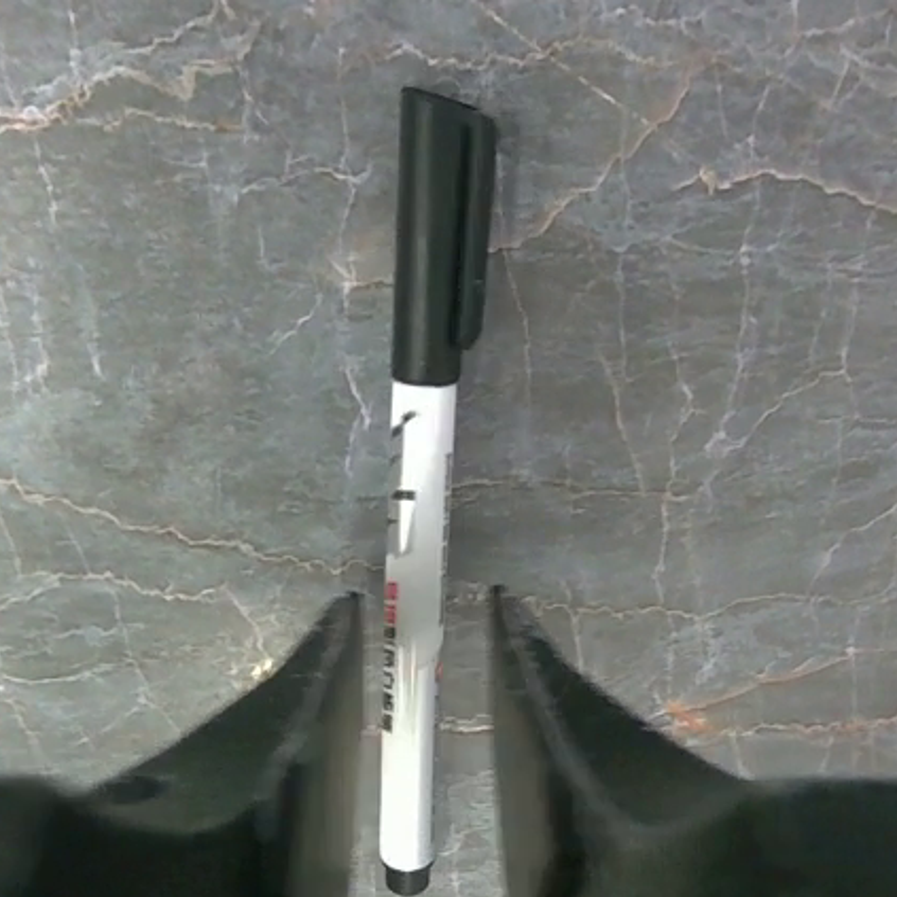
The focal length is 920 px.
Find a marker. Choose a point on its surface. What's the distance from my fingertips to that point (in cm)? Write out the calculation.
Where the fingertips would meet: pixel (428, 615), depth ≈ 15.0 cm
Marker: pixel (446, 128), depth ≈ 13.1 cm
Ahead = object depth − fingertip depth = 13.1 − 15.0 = -1.9 cm
Right of the fingertips ≈ 0.3 cm
Down from the fingertips ≈ -7.2 cm
Distance = √(ahead² + right² + down²) = √((-1.9)² + 0.3² + (-7.2)²) = 7.5 cm
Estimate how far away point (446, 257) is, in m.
0.137
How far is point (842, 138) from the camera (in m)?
0.144
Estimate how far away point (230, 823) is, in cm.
6.0
